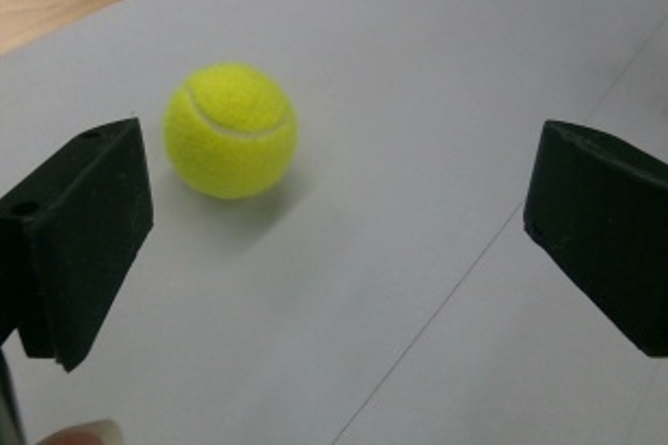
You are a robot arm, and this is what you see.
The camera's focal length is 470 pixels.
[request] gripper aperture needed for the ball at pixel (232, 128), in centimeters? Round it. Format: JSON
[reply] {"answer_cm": 6}
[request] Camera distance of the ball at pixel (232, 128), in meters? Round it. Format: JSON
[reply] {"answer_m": 0.20}
